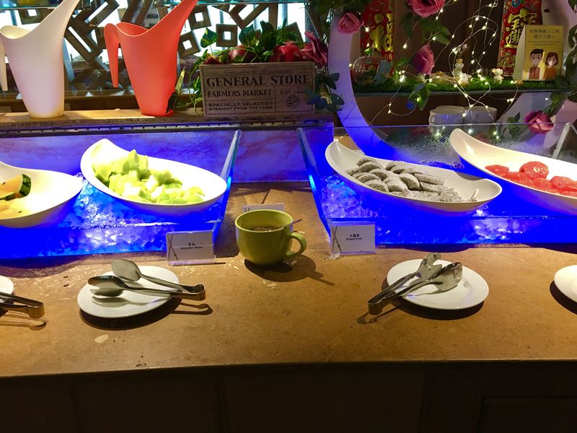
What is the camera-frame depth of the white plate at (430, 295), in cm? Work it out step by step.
Edges: (386, 277), (489, 293)
Physical size across the view ~ 18.2 cm
Size in pixels = sqrt((489 - 386)**2 + (293 - 277)**2) = 104 px
Focal length ~ 480 px
Distance from the camera = focal length * physical size / size in pixels = 480 * 18.2 / 104 = 84.0 cm
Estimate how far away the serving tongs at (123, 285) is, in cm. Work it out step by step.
Edges: (87, 283), (205, 290)
Physical size across the view ~ 19.8 cm
Size in pixels = sqrt((205 - 87)**2 + (290 - 283)**2) = 118 px
Distance from the camera = focal length * physical size / size in pixels = 480 * 19.8 / 118 = 80.5 cm
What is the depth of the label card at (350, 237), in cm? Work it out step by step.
Edges: (330, 239), (375, 239)
Physical size across the view ~ 9.0 cm
Size in pixels = 375 - 330 = 45 px
Distance from the camera = focal length * physical size / size in pixels = 480 * 9.0 / 45 = 96.0 cm
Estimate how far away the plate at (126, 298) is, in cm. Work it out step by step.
Edges: (80, 310), (178, 278)
Physical size across the view ~ 17.6 cm
Size in pixels = sqrt((178 - 80)**2 + (310 - 278)**2) = 103 px
Distance from the camera = focal length * physical size / size in pixels = 480 * 17.6 / 103 = 82.0 cm
